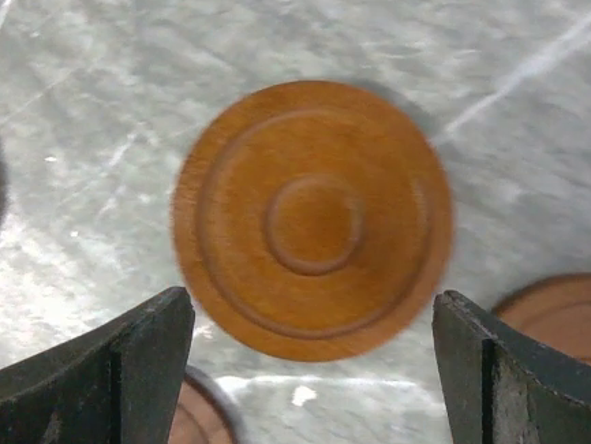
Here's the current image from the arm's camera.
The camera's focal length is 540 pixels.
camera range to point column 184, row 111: 9in
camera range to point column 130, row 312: 5in
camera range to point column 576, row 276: 8in
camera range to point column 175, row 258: 9in
